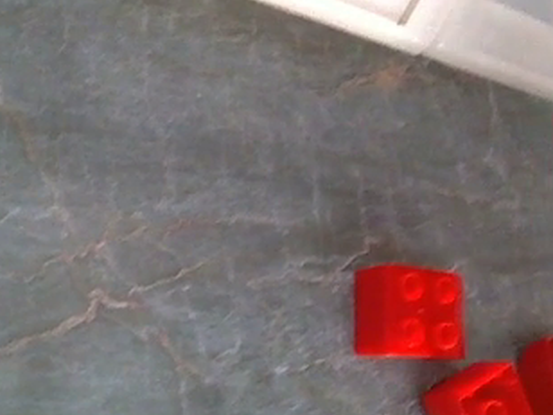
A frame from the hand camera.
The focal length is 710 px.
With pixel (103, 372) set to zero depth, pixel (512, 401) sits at five centimetres.
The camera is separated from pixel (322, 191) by twenty-seven centimetres.
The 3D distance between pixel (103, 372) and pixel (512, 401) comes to fifteen centimetres.
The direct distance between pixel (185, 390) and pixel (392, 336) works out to seven centimetres.
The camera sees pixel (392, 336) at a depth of twenty-four centimetres.
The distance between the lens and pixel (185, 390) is twenty-two centimetres.
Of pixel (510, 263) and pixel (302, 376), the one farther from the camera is pixel (510, 263).
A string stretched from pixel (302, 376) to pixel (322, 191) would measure seven centimetres.
